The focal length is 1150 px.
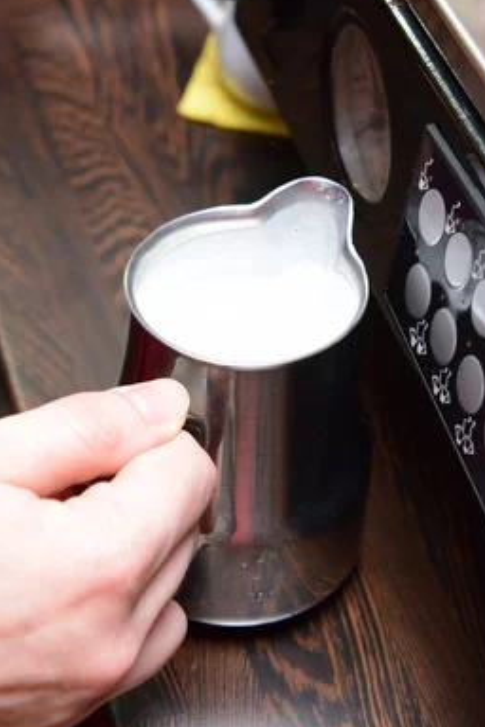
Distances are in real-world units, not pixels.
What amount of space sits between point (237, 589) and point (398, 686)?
0.10 m

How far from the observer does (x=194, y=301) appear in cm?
51

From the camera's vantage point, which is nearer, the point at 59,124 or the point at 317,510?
the point at 317,510

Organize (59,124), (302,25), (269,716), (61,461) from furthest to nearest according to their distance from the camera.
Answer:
1. (59,124)
2. (302,25)
3. (269,716)
4. (61,461)

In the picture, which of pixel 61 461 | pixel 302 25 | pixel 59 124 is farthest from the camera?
pixel 59 124

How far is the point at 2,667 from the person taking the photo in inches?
16.4

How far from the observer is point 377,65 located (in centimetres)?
56

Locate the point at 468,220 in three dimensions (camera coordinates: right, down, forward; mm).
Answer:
(90, -57, 462)

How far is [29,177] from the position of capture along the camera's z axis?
788 mm

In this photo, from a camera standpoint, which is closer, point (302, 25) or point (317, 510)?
point (317, 510)

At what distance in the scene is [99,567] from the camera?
1.39 ft

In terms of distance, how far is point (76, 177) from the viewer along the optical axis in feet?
2.60

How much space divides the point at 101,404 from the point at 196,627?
15 cm

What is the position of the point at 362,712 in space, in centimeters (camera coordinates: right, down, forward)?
(6, 17, 54)

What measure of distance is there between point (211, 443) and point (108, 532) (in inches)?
2.7

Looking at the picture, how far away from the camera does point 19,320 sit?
696mm

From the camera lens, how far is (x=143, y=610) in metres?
0.46

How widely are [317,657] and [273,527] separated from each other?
0.31 feet

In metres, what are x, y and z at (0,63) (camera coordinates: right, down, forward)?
(-0.18, -0.23, 0.87)

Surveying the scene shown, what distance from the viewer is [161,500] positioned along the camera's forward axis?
44 centimetres

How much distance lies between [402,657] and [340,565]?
6 cm

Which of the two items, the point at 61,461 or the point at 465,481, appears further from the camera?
the point at 465,481

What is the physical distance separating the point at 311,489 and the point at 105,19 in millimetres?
544
